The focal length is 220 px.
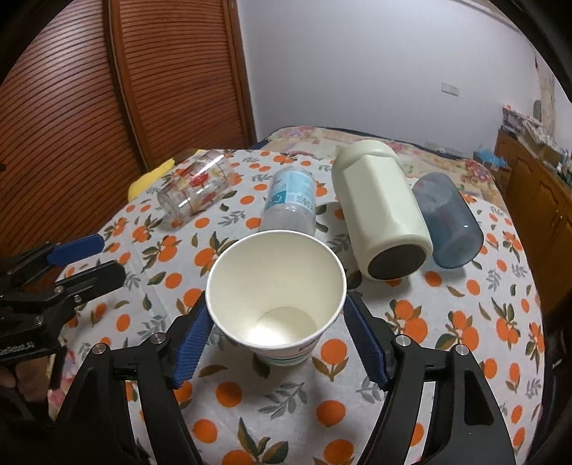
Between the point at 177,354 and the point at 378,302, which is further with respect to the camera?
the point at 378,302

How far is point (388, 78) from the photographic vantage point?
1.355m

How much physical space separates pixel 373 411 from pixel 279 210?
0.188 meters

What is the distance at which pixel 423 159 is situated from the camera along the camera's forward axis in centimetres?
95.0

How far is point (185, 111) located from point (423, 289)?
3.423ft

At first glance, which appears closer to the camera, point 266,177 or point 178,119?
point 266,177

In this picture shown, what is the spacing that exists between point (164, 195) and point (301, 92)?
2058mm

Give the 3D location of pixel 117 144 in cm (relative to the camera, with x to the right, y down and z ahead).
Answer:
(-60.2, -34.2, 59.6)

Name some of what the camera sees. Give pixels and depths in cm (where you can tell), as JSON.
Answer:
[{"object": "white paper cup", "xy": [275, 297], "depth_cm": 15.5}, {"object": "flowered glass", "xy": [197, 186]}, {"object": "cream tumbler", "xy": [383, 215], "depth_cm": 15.9}, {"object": "orange-print tablecloth", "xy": [416, 329], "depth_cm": 15.2}, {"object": "blue label", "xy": [291, 200], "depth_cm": 20.4}, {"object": "blue tumbler", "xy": [447, 218], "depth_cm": 17.0}]

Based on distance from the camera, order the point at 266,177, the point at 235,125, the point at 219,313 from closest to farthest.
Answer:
the point at 219,313 → the point at 266,177 → the point at 235,125

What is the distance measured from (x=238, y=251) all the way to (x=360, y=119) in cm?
211.0

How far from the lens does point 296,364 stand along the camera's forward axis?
147 mm

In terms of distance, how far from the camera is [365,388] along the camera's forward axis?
0.126m

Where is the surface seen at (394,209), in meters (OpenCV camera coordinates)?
(0.090, -0.022, 0.157)

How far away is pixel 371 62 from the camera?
1.312 meters

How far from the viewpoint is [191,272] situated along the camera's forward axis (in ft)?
0.723

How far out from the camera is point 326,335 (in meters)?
0.162

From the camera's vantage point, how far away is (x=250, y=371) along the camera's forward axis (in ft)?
0.477
